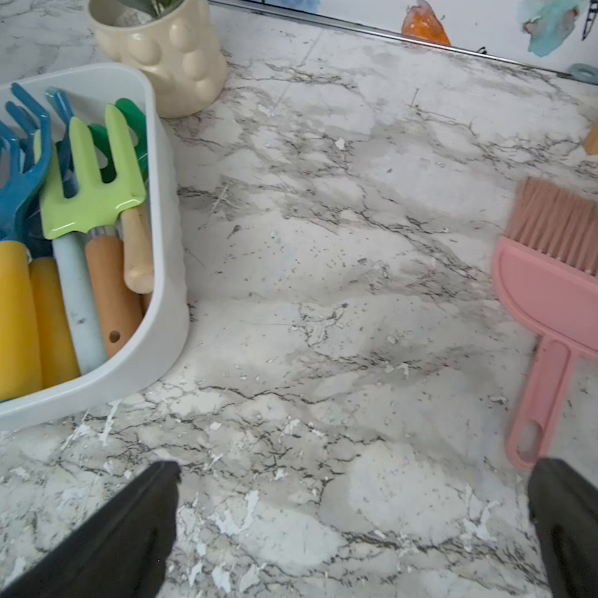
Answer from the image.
If the camera swivels sideways, in which direction, right or left, is the yellow handle at (10, 363) lost before it is ever centred?
Options: right | left
=> right
Starting at the yellow handle at (10, 363) and applying the offset to the wooden handle at (133, 219) twice, on which side of the wooden handle at (133, 219) do you land, right or left?
Options: left | right
=> right
